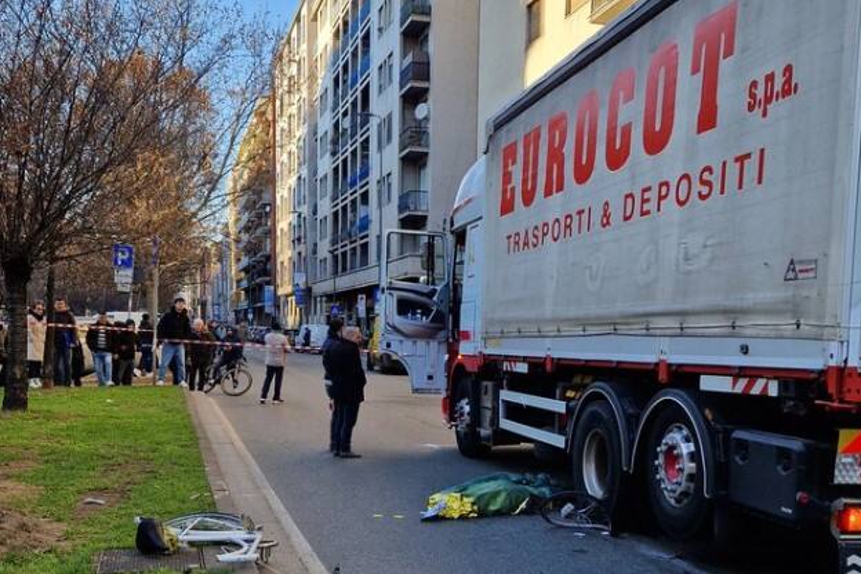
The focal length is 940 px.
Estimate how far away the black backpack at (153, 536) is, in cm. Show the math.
Opposite edges: (134, 540), (177, 541)
True span ≈ 27.3 cm
Span in the image = √((177 − 134)² + (541 − 540)²) = 43 px
Depth = focal length × true span ÷ span in the image = 940 × 27.3 ÷ 43 = 596.8 cm
